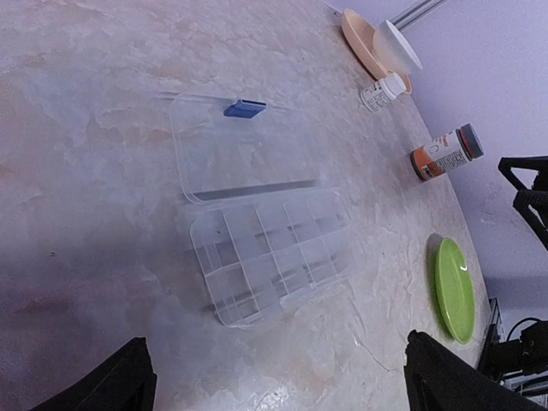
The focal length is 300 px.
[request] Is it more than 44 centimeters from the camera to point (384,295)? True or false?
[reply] false
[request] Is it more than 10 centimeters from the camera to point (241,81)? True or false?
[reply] true
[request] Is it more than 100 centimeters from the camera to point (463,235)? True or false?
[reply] false
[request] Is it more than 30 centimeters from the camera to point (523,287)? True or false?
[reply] true
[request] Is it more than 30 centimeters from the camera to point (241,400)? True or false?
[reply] false
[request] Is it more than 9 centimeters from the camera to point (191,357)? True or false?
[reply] true
